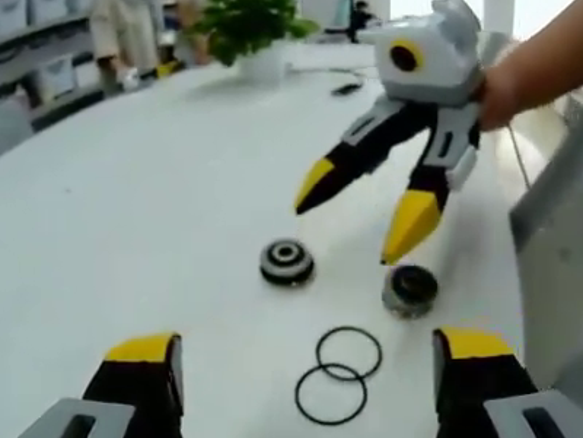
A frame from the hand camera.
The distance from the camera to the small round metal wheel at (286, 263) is 0.23 metres.
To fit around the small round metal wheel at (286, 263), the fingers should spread 0.04 metres.
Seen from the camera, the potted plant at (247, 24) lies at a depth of 0.73 metres.
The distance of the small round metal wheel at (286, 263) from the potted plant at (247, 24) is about 0.72 metres.
